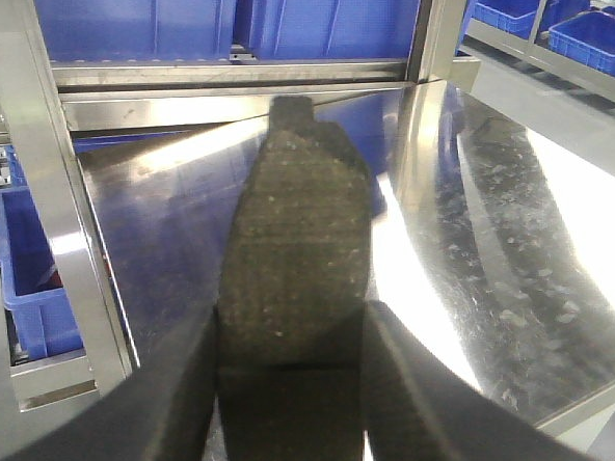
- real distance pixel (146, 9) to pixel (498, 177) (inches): 20.9
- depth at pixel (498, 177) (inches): 25.7
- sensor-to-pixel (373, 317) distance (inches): 4.3
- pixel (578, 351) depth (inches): 17.6
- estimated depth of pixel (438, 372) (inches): 3.4
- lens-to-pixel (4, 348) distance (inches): 53.0
